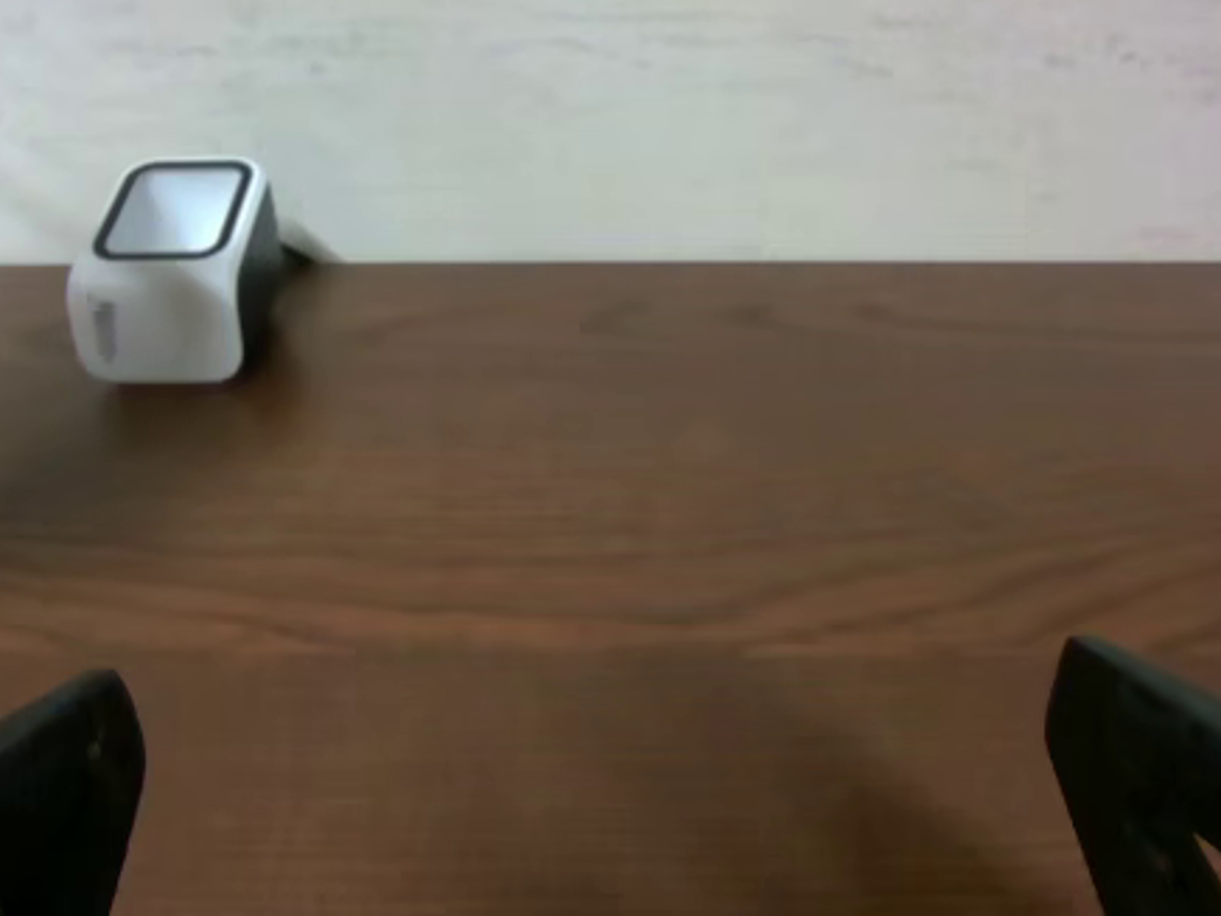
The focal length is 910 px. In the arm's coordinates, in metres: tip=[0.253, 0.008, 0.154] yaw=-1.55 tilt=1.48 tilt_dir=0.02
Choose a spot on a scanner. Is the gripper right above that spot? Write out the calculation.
Scanner: pixel (180, 275)
Going straight down, the gripper lands: below the picture
Gap right in the picture: about -0.198 m
Gap up in the picture: about 0.354 m
Picture right, in the arm's axes = (cos(yaw), sin(yaw)) = (cos(-1.55), sin(-1.55)) = (0.021, -1.000)
Picture up, in the arm's axes = (-sin(yaw), cos(yaw)) = (1.000, 0.021)
Move = gap right * picture right + gap up * picture up = -0.198 * (0.021, -1.000) + 0.354 * (1.000, 0.021) = (0.350, 0.205) m
Goal = tip + move = (0.253, 0.008) + (0.350, 0.205) = (0.603, 0.213) m
Length of the move = sqrt(0.350^2 + 0.205^2) = 0.406 m
Lined up (within 0.02 m)? 0.406 >= 0.02, so no
